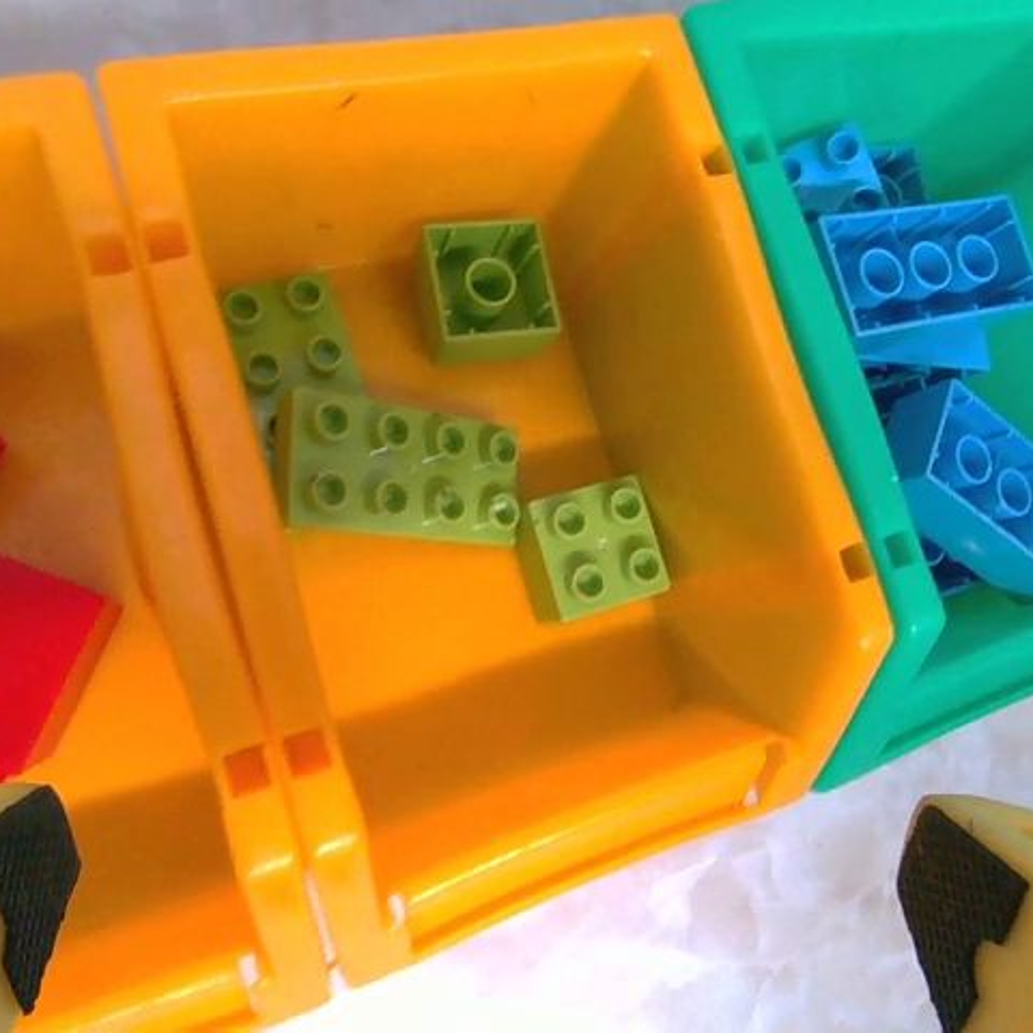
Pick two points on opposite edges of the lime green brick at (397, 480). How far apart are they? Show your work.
Actual size ≈ 3.1 cm
Endpoints: (391, 535), (405, 407)
Size in the image = √((405 - 391)² + (535 - 407)²) = 129 px
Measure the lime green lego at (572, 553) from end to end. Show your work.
Actual size ≈ 3.5 cm
Endpoints: (524, 568), (652, 530)
Size in the image = √((652 - 524)² + (568 - 530)²) = 134 px
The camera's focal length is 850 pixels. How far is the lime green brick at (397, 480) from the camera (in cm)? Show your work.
Distance from the camera = focal length · actual size / size in the image = 850 · 3.1 / 129 = 20.4 cm
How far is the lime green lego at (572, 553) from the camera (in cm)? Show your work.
Distance from the camera = focal length · actual size / size in the image = 850 · 3.5 / 134 = 22.2 cm
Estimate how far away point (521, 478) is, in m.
0.23
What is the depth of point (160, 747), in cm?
20.0
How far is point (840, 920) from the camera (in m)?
0.24
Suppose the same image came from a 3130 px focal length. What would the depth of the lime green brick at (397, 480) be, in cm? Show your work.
Distance from the camera = focal length · actual size / size in the image = 3130 · 3.1 / 129 = 75.2 cm
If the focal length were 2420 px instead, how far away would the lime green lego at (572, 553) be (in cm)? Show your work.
Distance from the camera = focal length · actual size / size in the image = 2420 · 3.5 / 134 = 63.2 cm
